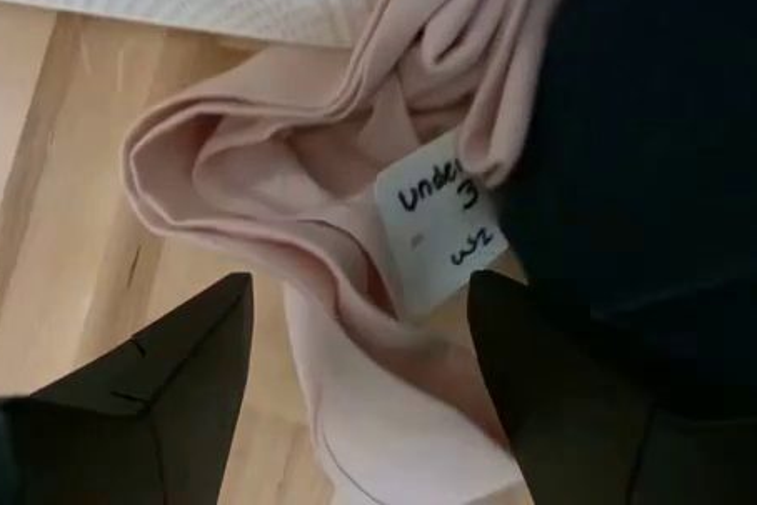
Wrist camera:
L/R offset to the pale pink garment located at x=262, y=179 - Left by 2.0 centimeters.
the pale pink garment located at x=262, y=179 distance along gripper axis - 3.5 centimeters.
